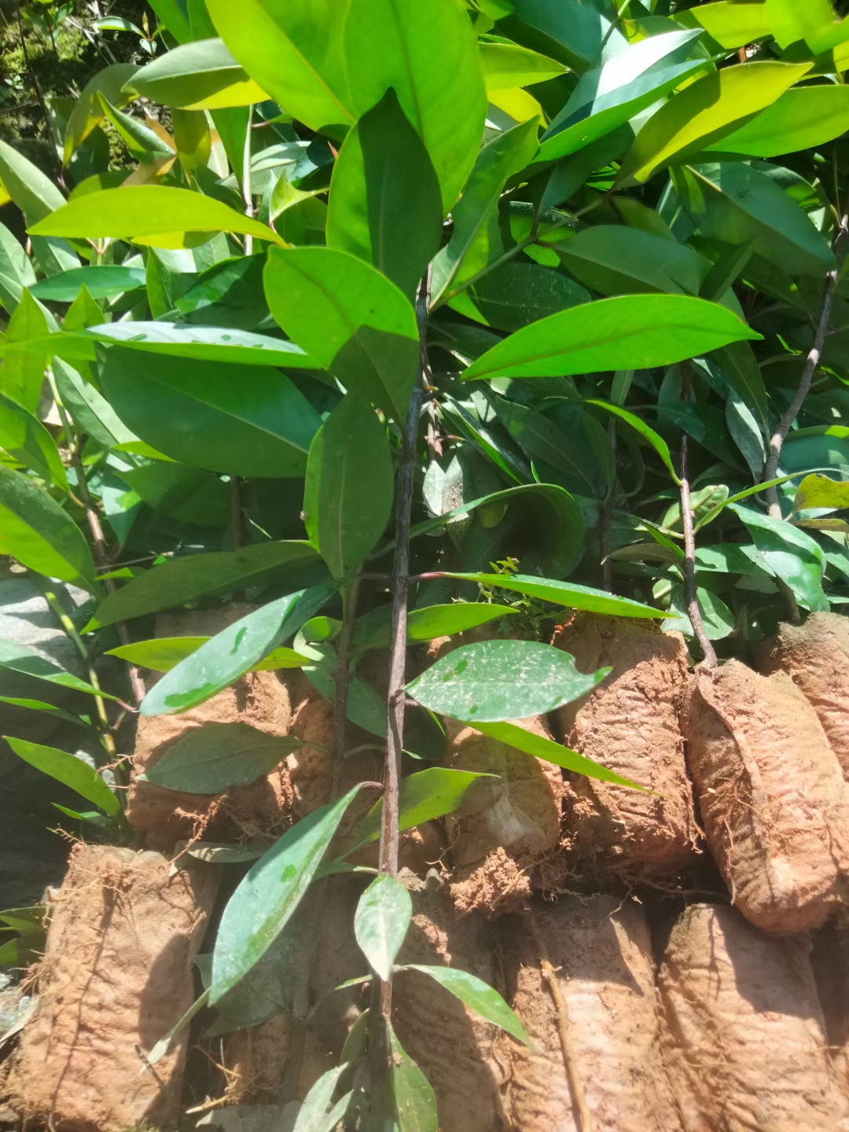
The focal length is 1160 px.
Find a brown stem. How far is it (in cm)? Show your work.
Pixel: (691, 539)
Opposite edges: (681, 367), (709, 666)
Span in the image = √((709 − 681)² + (666 − 367)²) = 300 px
Actual span ≈ 15.0 cm
Depth = focal length × actual span / span in the image = 1160 × 15.0 / 300 = 58.0 cm
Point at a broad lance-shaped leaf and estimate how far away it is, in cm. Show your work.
Pixel: (614, 337)
Opposite edges: (464, 372), (745, 324)
Span in the image = √((745 − 464)² + (372 − 324)²) = 285 px
Actual span ≈ 12.1 cm
Depth = focal length × actual span / span in the image = 1160 × 12.1 / 285 = 49.2 cm
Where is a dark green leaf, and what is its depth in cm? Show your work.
Pixel: (501, 681)
Opposite edges: (406, 689), (606, 673)
Span in the image = √((606 − 406)² + (689 − 673)²) = 201 px
Actual span ≈ 8.1 cm
Depth = focal length × actual span / span in the image = 1160 × 8.1 / 201 = 46.7 cm
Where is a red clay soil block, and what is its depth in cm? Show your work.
Pixel: (628, 750)
Opposite edges: (622, 618), (637, 879)
Span in the image = √((637 − 622)² + (879 − 618)²) = 261 px
Actual span ≈ 12.4 cm
Depth = focal length × actual span / span in the image = 1160 × 12.4 / 261 = 55.1 cm
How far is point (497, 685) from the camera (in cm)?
46.7
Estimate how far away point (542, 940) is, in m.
0.54
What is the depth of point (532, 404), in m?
0.62
